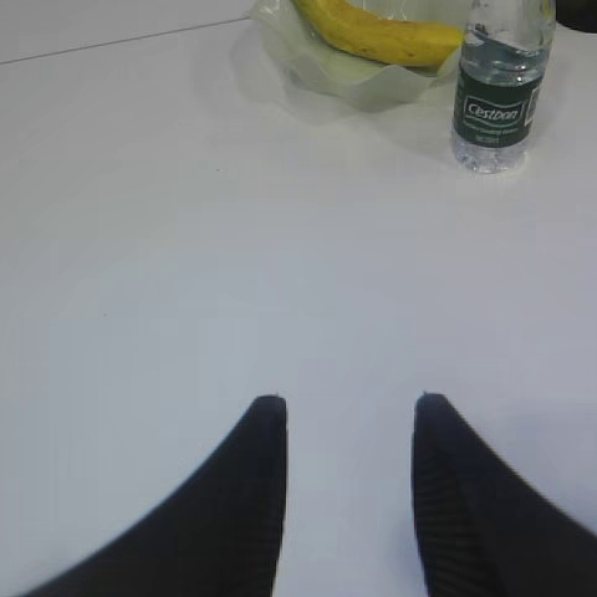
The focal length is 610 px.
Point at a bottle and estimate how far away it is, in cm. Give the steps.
Location: (509, 31)
Endpoints: (459, 75), (539, 90)
Apparent size = sqrt((539 - 459)**2 + (90 - 75)**2) = 81 px
Real size ~ 5.6 cm
Depth = focal length * real size / apparent size = 610 * 5.6 / 81 = 42.2 cm
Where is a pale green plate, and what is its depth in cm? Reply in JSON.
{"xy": [310, 62], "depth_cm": 52.6}
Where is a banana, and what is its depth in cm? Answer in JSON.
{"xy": [350, 27], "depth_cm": 57.7}
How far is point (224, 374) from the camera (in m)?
0.38
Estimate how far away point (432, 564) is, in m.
0.10
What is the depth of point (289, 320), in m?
0.41
